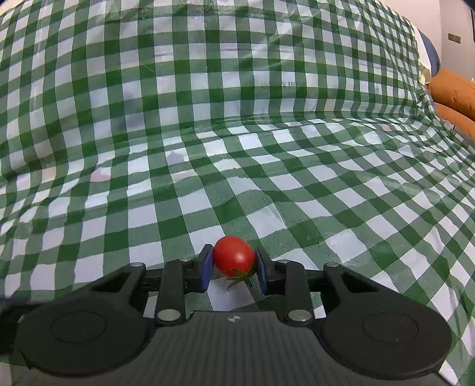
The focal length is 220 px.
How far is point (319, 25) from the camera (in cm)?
36.5
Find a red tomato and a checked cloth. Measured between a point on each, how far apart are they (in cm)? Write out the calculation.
Red tomato: pixel (234, 257), depth ≈ 13.0 cm
Checked cloth: pixel (159, 129), depth ≈ 36.9 cm
Offset across the image ≈ 20.9 cm
Depth offset = 36.9 − 13.0 = 23.9 cm
Total distance = √(offset across the image² + depth offset²) = √(20.9² + 23.9²) = 31.7 cm
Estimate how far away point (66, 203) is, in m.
0.243
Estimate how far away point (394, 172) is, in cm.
29.2
